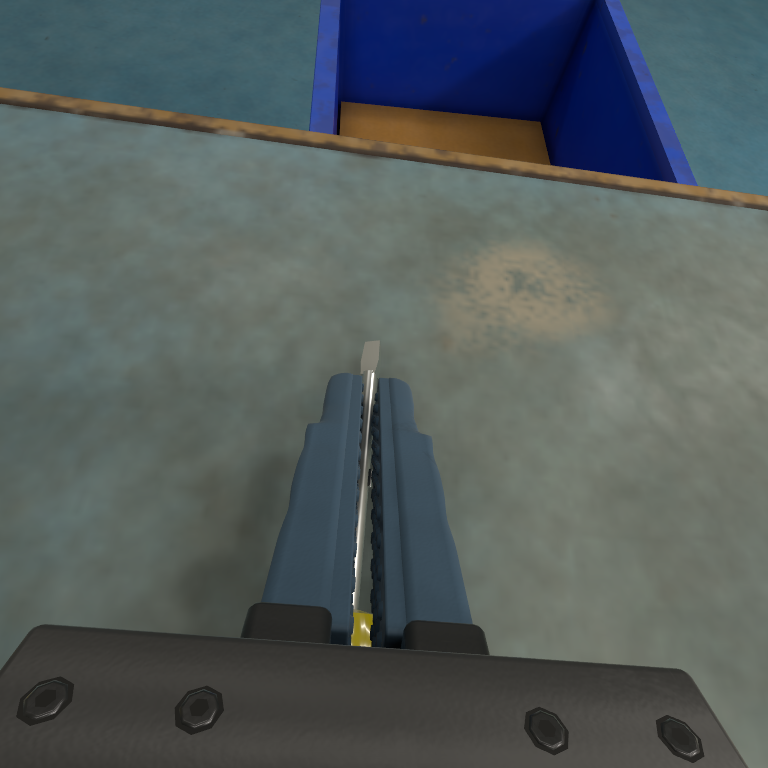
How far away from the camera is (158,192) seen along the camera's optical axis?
0.757 feet

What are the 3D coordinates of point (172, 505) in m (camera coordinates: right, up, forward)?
(-0.074, -0.042, 0.168)

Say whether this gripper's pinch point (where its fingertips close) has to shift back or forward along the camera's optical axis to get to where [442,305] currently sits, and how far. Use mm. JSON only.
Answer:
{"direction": "forward", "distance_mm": 52}

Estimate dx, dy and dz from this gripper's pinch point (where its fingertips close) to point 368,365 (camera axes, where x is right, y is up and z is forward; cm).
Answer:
(0.0, 1.2, 0.8)

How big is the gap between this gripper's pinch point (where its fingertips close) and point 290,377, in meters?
0.043

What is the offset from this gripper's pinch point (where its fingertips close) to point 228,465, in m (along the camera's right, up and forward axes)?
(-0.051, -0.025, 0.008)

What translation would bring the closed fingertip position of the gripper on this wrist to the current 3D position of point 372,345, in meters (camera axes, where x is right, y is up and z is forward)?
(0.001, 0.019, 0.013)

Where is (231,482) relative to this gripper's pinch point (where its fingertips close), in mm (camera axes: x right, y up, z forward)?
(-49, -31, 6)

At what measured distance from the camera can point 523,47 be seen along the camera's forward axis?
737 mm

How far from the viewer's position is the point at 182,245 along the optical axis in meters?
0.219

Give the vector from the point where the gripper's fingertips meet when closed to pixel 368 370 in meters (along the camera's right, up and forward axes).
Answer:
(0.000, 0.010, 0.006)

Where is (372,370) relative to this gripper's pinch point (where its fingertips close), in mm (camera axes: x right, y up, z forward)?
(1, 10, 6)

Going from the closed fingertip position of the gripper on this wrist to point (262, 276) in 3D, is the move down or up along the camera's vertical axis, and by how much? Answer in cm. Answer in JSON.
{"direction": "up", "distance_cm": 5.3}

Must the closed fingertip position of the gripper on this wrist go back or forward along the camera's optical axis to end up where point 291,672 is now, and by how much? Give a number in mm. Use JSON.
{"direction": "back", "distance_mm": 113}

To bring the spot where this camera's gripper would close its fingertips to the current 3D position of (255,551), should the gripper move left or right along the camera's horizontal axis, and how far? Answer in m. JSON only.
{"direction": "left", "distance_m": 0.038}

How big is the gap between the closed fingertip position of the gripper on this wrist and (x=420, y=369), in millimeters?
43

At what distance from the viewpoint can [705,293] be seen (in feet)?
0.793

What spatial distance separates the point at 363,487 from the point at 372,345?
5.5 cm
